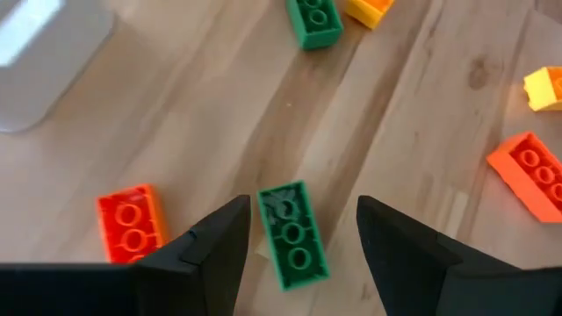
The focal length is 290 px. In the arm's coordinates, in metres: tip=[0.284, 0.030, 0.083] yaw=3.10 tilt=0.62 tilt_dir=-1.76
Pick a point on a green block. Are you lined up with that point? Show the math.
Green block: at (291, 233)
Going straight down, the gripper lands at: (286, 221)
Offset right in the image ≈ 0.004 m
Offset up in the image ≈ -0.008 m
Image right, in the arm's axes = (cos(yaw), sin(yaw)) = (cos(3.10), sin(3.10)) = (-0.999, 0.042)
Image up, in the arm's axes = (-sin(yaw), cos(yaw)) = (-0.042, -0.999)
Move = offset right · image right + offset up · image up = 0.004 · (-0.999, 0.042) + (-0.008) · (-0.042, -0.999) = (-0.004, 0.008) m
Goal = tip + move = (0.284, 0.030) + (-0.004, 0.008) = (0.280, 0.038) m
Length of the move = √((-0.004)² + 0.008²) = 0.009 m
Lined up (within 0.02 m)? 0.009 < 0.02, so yes
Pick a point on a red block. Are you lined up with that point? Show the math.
Red block: at (130, 223)
Going straight down, the gripper lands at: (286, 221)
Offset right in the image ≈ -0.097 m
Offset up in the image ≈ -0.003 m
Image right, in the arm's axes = (cos(yaw), sin(yaw)) = (cos(3.10), sin(3.10)) = (-0.999, 0.042)
Image up, in the arm's axes = (-sin(yaw), cos(yaw)) = (-0.042, -0.999)
Move = offset right · image right + offset up · image up = -0.097 · (-0.999, 0.042) + (-0.003) · (-0.042, -0.999) = (0.097, -0.001) m
Goal = tip + move = (0.284, 0.030) + (0.097, -0.001) = (0.381, 0.029) m
Length of the move = √(0.097² + (-0.001)²) = 0.097 m
Lined up (within 0.02 m)? 0.097 ≥ 0.02, so no
